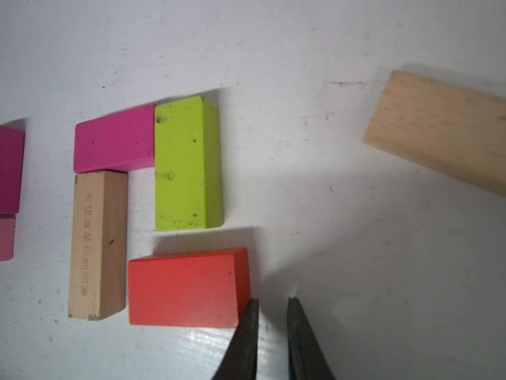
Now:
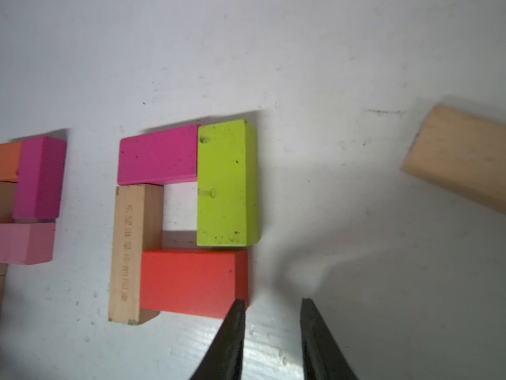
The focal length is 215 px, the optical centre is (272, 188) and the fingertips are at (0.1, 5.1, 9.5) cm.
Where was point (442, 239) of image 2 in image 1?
[405, 212]
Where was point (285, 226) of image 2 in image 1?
[249, 208]
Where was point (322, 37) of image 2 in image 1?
[284, 7]
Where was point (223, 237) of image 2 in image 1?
[181, 221]
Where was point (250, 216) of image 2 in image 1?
[210, 198]
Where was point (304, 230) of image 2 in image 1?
[268, 211]
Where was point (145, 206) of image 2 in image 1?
[105, 194]
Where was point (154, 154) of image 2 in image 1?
[111, 138]
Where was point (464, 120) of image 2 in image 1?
[421, 83]
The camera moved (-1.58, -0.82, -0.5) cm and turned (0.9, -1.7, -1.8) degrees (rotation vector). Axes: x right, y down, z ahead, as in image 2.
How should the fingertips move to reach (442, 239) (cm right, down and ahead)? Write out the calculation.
Match in image 1: (405, 212)
Lens distortion: small
Corrected for the turn = (405, 212) rotated by (-0.9, 1.7, 1.8) degrees = (413, 220)
Shift in x = 413 − 442 = -29 px
Pixels from centre = 413 − 272 = 141 px
Depth = (focal length × move right − pixels from centre × move ahead) / shift = (215 × (-1.58) − 141 × (-0.5)) / (-29) = (-339.7 − (-70.5)) / (-29) = -269.2 / (-29) = 9.3 cm
Right of the camera = (x − centre x) × depth / focal length = (442 − 272) × 9.3 / 215 = 7.4 cm
Down from the camera = (y − centre y) × depth / focal length = (239 − 188) × 9.3 / 215 = 2.2 cm
From the fingertips = (right, down, depth) − fingertips = (7.4, 2.2, 9.3) − (0.1, 5.1, 9.5) = (7.3, -2.9, -0.2) cm
If I closed now, would that point be between the fingertips? no
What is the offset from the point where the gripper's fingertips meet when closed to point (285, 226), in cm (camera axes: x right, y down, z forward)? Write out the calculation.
Match in image 1: (249, 208)
Lens distortion: small
Corrected for the turn = (249, 208) rotated by (-0.9, 1.7, 1.8) degrees = (255, 211)
Shift in x = 255 − 285 = -30 px
Pixels from centre = 255 − 272 = -17 px
Depth = (focal length × move right − pixels from centre × move ahead) / shift = (215 × (-1.58) − (-17) × (-0.5)) / (-30) = (-339.7 − 8.5) / (-30) = -348.2 / (-30) = 11.6 cm
Right of the camera ≈ 0.7 cm
Down from the camera ≈ 1.9 cm
From the fingertips = (right, down, depth) − fingertips = (0.7, 1.9, 11.6) − (0.1, 5.1, 9.5) = (0.6, -3.2, 2.1) cm
If I closed now, would that point be between the fingertips? no
